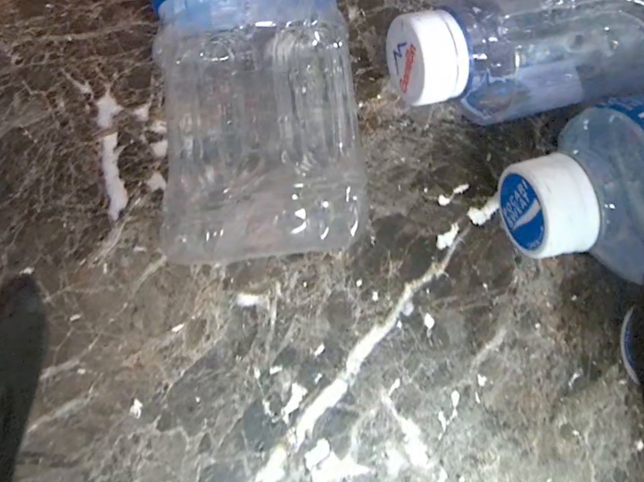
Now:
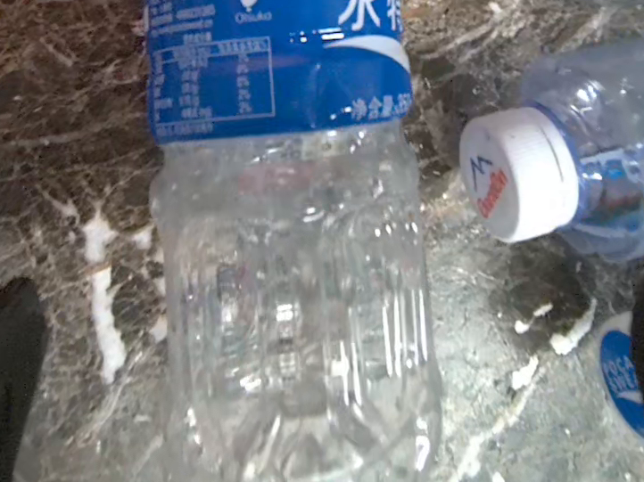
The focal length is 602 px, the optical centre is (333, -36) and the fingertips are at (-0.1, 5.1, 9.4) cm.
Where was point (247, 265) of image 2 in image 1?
[224, 65]
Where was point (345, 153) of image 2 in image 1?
out of view
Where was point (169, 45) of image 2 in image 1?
out of view
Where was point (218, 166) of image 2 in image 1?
[205, 0]
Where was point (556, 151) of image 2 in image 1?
[451, 30]
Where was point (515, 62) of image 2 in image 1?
[432, 2]
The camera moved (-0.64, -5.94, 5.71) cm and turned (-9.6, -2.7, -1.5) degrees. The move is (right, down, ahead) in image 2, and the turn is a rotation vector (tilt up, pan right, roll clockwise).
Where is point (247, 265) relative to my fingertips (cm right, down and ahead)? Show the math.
Same point in image 1: (224, 65)
Lens distortion: small
Without the rotation = (224, 65) rotated by (9.6, 2.7, 1.5) degrees = (253, -40)
Parallax in y = -40 - 265 = -305 px
Pixels from centre = -40 - (-36) = -4 px
Depth = (focal length × move down - pixels from centre × move ahead) / parallax = (602 × (-5.94) - (-4) × 5.71) / (-305) = (-3575.88 - (-22.84)) / (-305) = -3553.04 / (-305) = 11.6 cm
Right of the camera ≈ -1.7 cm
Down from the camera ≈ 5.5 cm
Offset = (right, down, depth) - fingertips = (-1.7, 5.5, 11.6) - (-0.1, 5.1, 9.4) = (-1.6, 0.4, 2.2) cm
Between the fingers? no
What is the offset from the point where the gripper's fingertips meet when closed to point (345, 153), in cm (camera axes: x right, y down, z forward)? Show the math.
Same point in image 1: out of view, so can't triangulate
Depth by eye ≈ 12.5 cm
Right of the camera ≈ 0.3 cm
Down from the camera ≈ 3.7 cm
Offset = (right, down, depth) - fingertips = (0.3, 3.7, 12.5) - (-0.1, 5.1, 9.4) = (0.4, -1.4, 3.1) cm
Between the fingers? no
